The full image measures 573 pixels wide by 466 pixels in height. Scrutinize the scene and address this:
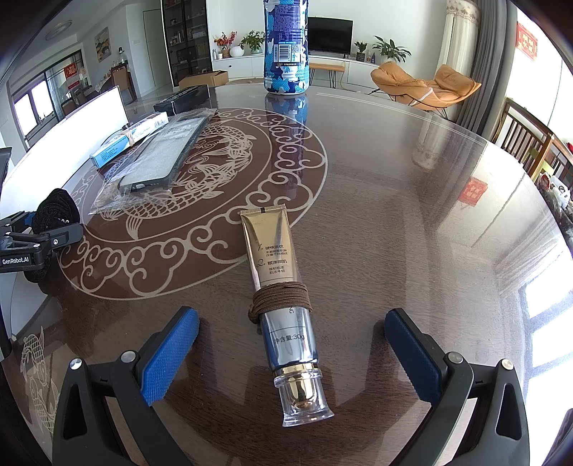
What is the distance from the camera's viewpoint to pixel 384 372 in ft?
0.317

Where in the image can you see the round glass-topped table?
(394,215)

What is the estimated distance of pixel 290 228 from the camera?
0.504 ft

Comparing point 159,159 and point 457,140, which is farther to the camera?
point 457,140

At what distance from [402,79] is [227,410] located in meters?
2.205

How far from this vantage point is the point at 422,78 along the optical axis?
170.2 cm

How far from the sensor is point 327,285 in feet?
0.421

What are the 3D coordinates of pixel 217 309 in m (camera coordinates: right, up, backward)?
(-0.041, -0.036, -0.119)

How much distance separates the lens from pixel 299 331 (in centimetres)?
8.9

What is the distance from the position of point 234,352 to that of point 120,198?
0.627 feet

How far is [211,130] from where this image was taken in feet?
0.842

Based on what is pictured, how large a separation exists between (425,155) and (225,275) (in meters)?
0.272

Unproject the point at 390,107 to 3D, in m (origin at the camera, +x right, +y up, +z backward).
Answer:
(0.202, 0.279, -0.343)

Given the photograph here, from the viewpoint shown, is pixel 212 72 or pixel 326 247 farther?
pixel 212 72

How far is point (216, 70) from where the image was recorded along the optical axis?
209.5 centimetres

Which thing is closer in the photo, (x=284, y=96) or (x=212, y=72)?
(x=284, y=96)

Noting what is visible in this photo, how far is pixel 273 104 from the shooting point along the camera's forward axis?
1.032 ft

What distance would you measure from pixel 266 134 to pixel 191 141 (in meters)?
0.090
